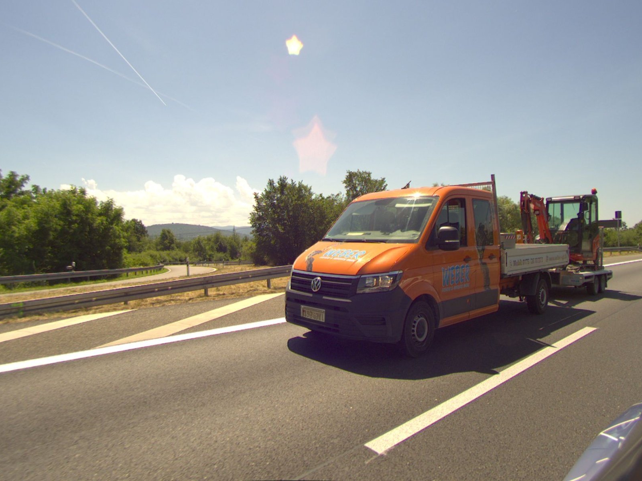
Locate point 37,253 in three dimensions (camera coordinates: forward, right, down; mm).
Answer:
(23183, -17296, 740)

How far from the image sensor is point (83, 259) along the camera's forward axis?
26214 mm

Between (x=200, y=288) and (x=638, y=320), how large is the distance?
891 cm

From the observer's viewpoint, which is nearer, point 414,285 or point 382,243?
point 414,285

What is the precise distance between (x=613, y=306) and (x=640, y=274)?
33.0 ft

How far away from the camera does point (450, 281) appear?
5.62m

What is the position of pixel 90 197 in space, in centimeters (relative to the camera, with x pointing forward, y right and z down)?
(2555, -1534, -275)

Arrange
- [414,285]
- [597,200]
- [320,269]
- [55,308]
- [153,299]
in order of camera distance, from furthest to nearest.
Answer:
1. [597,200]
2. [153,299]
3. [55,308]
4. [320,269]
5. [414,285]

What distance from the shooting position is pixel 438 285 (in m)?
5.37

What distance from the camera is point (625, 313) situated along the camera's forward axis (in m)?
8.19

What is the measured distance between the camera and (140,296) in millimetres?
8669

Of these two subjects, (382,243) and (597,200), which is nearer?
(382,243)

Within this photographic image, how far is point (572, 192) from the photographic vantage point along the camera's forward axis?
12300mm

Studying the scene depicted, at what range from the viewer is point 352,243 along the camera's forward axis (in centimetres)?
608

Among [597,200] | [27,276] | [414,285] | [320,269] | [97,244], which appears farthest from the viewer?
[97,244]

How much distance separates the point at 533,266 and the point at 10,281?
69.8ft

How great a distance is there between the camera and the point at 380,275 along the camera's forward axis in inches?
203

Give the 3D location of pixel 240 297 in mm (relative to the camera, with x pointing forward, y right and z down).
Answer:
(9687, -1969, 1346)

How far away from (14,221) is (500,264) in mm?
31997

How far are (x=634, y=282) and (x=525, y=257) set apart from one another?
9.37 meters

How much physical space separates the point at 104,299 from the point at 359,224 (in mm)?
5560

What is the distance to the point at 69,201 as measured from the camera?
25201 millimetres

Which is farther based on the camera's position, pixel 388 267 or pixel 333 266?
pixel 333 266
